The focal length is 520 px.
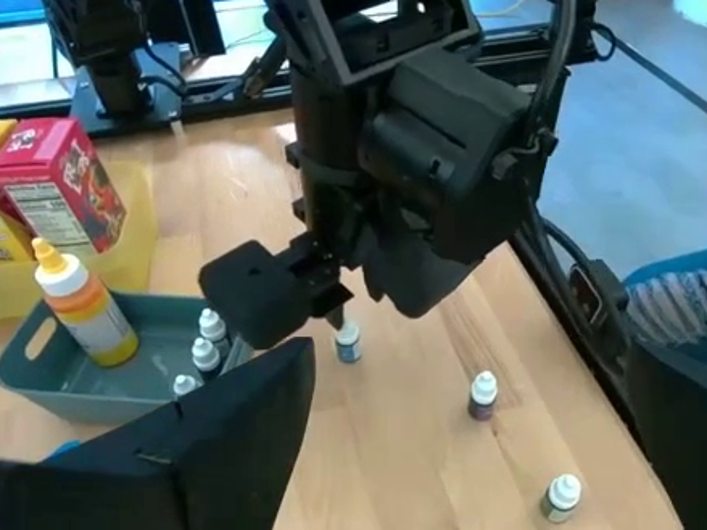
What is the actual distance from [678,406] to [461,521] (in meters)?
0.285

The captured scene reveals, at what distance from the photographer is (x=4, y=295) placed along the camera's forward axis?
0.456 m

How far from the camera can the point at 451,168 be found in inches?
7.58

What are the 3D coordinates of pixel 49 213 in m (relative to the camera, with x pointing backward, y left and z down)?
(-0.446, 0.239, -0.041)

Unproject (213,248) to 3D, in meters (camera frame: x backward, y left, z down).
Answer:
(-0.521, 0.132, -0.015)

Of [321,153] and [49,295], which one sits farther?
[49,295]

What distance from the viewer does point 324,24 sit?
7.81 inches

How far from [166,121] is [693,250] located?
1.580 m

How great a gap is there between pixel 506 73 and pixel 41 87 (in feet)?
2.059

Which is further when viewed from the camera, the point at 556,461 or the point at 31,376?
the point at 31,376

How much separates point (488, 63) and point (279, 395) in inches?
28.50

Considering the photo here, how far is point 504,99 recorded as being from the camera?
0.605 ft

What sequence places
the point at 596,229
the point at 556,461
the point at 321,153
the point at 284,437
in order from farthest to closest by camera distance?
the point at 596,229 → the point at 556,461 → the point at 321,153 → the point at 284,437

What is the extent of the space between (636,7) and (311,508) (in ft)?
11.463

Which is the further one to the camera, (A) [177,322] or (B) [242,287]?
(A) [177,322]

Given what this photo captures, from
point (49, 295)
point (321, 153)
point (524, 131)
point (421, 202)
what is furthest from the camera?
point (49, 295)

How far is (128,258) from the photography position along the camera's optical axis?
1.496ft

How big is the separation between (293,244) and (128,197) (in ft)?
0.890

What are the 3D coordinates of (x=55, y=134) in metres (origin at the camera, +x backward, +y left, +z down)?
(-0.444, 0.233, -0.103)

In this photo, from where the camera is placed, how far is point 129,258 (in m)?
0.459

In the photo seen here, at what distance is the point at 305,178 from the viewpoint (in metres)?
0.285

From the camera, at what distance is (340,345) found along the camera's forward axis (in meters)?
0.405

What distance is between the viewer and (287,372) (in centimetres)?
9.2
